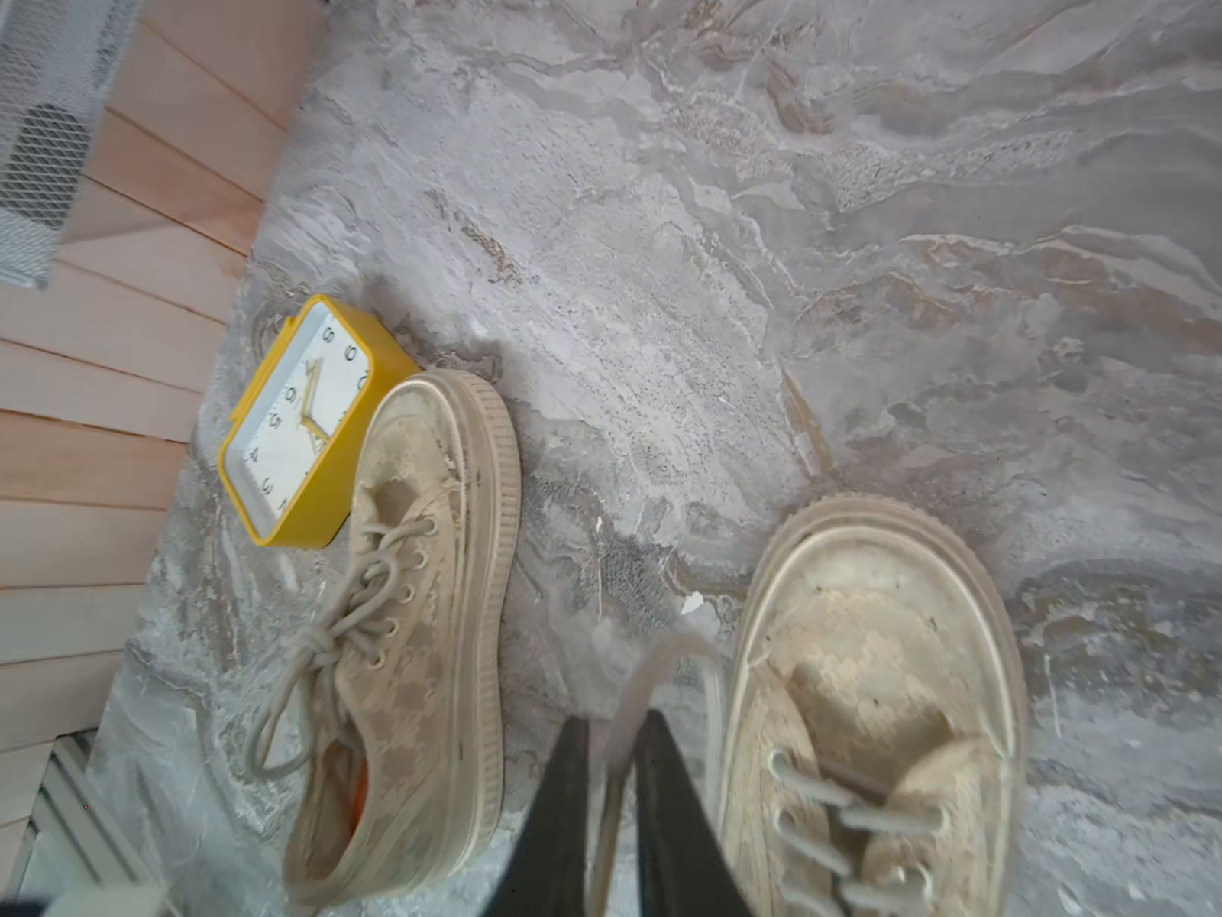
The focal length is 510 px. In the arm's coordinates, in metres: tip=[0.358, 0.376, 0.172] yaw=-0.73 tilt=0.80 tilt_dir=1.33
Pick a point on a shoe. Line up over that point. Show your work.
Shoe: pixel (878, 708)
Where the gripper would land: (748, 661)
Gap right in the picture ≈ 0.043 m
Gap up in the picture ≈ -0.009 m
Picture right, in the arm's axes = (cos(yaw), sin(yaw)) = (cos(-0.73), sin(-0.73)) = (0.745, -0.667)
Picture up, in the arm's axes = (-sin(yaw), cos(yaw)) = (0.667, 0.745)
Move = gap right × picture right + gap up × picture up = 0.043 × (0.745, -0.667) + (-0.009) × (0.667, 0.745) = (0.026, -0.035) m
Target = tip + move = (0.358, 0.376) + (0.026, -0.035) = (0.384, 0.341) m
Distance to move = √(0.026² + (-0.035)²) = 0.044 m
Lined up already (within 0.02 m)? 0.044 ≥ 0.02, so no
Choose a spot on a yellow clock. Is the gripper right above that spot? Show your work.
Yellow clock: pixel (334, 364)
Where the gripper would land: (748, 661)
Gap right in the picture ≈ -0.263 m
Gap up in the picture ≈ 0.154 m
Picture right, in the arm's axes = (cos(yaw), sin(yaw)) = (cos(-0.73), sin(-0.73)) = (0.745, -0.667)
Picture up, in the arm's axes = (-sin(yaw), cos(yaw)) = (0.667, 0.745)
Move = gap right × picture right + gap up × picture up = -0.263 × (0.745, -0.667) + 0.154 × (0.667, 0.745) = (-0.093, 0.290) m
Target = tip + move = (0.358, 0.376) + (-0.093, 0.290) = (0.265, 0.666) m
Distance to move = √((-0.093)² + 0.290²) = 0.305 m
Lined up (within 0.02 m)? 0.305 ≥ 0.02, so no
